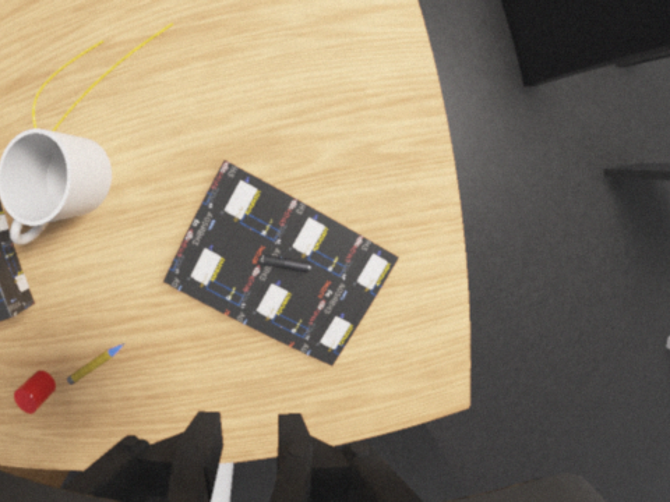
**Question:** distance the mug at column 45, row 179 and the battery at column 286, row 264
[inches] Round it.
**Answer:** 11 inches.

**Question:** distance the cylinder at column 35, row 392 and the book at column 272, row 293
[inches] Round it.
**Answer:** 12 inches.

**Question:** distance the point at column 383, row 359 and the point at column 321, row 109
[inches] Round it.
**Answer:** 11 inches.

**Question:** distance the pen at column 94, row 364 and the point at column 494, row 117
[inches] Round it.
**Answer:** 59 inches.

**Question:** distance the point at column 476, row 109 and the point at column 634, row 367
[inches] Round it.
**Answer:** 75 inches.

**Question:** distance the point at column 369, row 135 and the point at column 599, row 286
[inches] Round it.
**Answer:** 72 inches.

